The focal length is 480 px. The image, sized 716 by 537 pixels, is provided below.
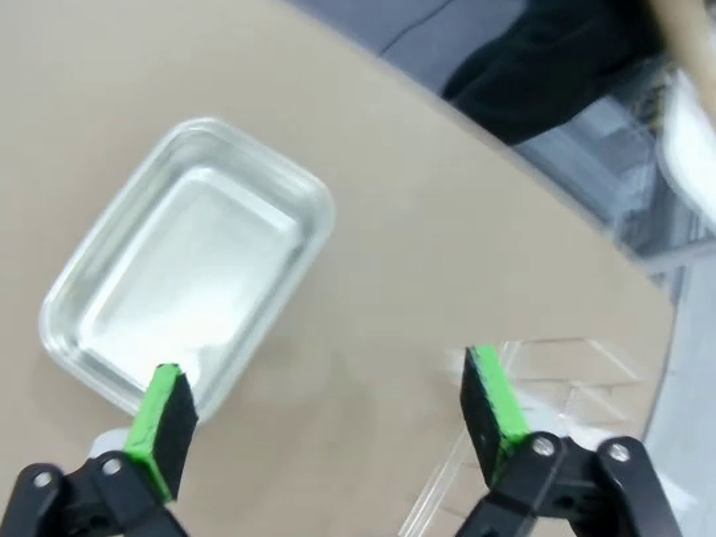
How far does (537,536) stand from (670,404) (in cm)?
146.1

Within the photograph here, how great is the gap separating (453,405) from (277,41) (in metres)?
0.351

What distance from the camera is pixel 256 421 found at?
33.2cm

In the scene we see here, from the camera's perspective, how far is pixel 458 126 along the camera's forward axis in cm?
43.6

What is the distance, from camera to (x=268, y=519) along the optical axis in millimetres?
318

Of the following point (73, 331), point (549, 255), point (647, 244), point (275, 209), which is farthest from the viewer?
point (647, 244)

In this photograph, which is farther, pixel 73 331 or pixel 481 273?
pixel 481 273

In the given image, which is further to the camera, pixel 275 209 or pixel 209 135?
pixel 275 209

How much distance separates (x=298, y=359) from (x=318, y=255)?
0.080 metres

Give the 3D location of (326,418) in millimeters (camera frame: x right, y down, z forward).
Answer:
(-23, 112, 347)

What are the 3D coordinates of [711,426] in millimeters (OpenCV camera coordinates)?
(1147, 513, 1200)

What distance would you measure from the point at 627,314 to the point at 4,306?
57.1 cm

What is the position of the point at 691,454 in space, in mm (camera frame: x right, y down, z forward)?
(1086, 604, 1215)

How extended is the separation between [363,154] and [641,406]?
15.09 inches

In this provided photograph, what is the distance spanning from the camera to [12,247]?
11.88 inches

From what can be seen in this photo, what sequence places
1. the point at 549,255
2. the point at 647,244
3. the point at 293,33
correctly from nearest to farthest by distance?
the point at 293,33
the point at 549,255
the point at 647,244

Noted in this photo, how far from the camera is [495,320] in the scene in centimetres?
40.3

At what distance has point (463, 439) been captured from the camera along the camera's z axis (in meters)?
0.372

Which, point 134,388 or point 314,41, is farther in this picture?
point 314,41

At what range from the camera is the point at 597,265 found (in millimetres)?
451

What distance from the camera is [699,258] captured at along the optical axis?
764 millimetres

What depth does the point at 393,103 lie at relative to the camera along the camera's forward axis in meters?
0.420

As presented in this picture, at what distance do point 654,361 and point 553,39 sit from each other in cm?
61.1
